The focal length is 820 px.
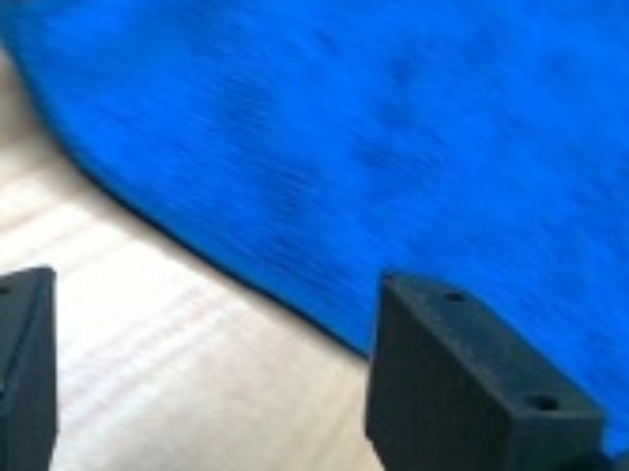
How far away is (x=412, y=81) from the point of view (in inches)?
7.93

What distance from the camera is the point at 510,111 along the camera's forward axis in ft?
0.677

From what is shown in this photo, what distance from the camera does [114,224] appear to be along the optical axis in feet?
0.498

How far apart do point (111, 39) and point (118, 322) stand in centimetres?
7.1

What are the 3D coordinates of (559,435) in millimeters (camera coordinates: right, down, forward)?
(21, 17, 76)

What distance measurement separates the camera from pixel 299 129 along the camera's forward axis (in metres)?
0.179

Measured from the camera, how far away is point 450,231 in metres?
0.175

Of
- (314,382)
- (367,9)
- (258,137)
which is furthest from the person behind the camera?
(367,9)

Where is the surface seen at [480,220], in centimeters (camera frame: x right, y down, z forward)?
(3.3, -0.3, 18.0)

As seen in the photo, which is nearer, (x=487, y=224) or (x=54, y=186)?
(x=54, y=186)

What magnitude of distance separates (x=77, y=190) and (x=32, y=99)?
24 millimetres

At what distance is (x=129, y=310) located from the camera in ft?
0.464

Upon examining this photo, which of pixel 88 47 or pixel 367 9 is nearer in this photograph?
pixel 88 47

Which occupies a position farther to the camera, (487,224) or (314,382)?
(487,224)

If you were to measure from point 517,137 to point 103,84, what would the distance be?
9.4cm

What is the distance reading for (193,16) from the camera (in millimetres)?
191

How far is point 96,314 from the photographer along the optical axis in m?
0.138

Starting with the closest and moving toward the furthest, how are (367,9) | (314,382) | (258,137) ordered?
(314,382)
(258,137)
(367,9)

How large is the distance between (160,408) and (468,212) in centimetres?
8.1

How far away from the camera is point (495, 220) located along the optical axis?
181 mm

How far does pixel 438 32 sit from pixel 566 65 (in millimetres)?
34

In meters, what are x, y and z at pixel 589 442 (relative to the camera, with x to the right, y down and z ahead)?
(0.023, 0.018, 0.077)
